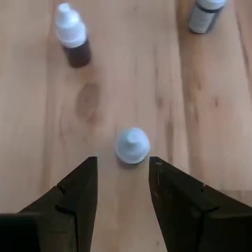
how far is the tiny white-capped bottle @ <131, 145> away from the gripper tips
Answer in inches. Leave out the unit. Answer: 0.4
